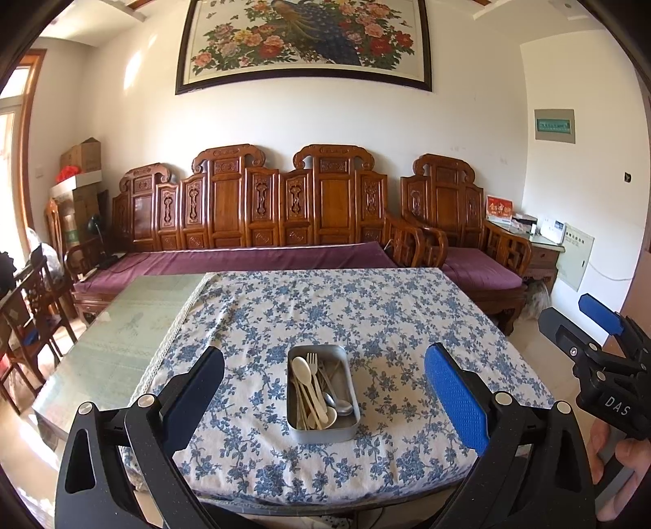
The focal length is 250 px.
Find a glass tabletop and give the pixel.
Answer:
(118, 325)

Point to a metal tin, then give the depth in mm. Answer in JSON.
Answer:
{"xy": [323, 392], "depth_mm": 463}

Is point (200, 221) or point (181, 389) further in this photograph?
point (200, 221)

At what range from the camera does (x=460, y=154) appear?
1.512 metres

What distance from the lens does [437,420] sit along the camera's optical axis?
395 mm

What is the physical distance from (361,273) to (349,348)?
1.428ft

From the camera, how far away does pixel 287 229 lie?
157.7cm

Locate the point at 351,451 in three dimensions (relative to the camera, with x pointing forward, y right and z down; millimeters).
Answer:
(353, 45, 300)

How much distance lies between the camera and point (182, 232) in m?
1.525

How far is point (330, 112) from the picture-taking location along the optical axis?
1390mm

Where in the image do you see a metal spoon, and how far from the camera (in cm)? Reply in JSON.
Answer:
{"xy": [339, 405], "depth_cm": 42.3}

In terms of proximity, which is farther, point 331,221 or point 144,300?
point 331,221

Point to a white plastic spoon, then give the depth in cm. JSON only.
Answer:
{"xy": [303, 368], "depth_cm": 48.4}

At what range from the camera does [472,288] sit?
112.9cm

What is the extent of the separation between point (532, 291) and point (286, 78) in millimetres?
2332

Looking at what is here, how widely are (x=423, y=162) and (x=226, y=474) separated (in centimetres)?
185.8

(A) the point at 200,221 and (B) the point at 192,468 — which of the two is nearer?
(B) the point at 192,468

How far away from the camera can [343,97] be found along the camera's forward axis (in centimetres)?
134.3

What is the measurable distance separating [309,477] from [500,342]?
2.032 ft

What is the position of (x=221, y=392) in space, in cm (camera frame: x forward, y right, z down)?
(45.5, -21.9, 24.3)

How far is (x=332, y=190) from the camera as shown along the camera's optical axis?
5.052 feet
